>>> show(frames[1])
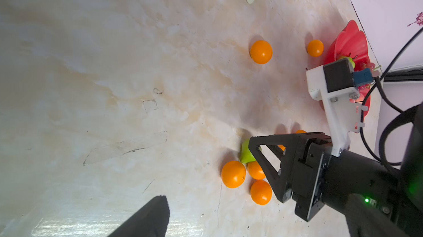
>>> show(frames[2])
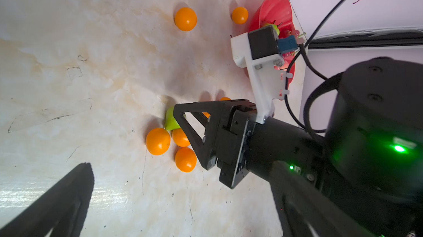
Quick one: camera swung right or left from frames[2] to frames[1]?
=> Left
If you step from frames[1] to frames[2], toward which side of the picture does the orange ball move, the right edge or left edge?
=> Left edge
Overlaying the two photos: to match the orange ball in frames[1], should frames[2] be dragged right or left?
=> Right
